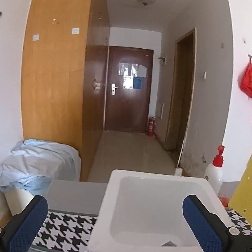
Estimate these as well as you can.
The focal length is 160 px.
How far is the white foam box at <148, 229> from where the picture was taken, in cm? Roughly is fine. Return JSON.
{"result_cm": 29}
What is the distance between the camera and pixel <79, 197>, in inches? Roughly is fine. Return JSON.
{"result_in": 17}
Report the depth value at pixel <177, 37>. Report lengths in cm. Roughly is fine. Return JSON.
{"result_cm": 252}
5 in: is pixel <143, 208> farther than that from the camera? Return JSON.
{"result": true}
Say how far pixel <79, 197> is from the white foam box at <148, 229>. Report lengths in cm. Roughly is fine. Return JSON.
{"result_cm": 23}
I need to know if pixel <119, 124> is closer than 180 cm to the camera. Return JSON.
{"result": false}
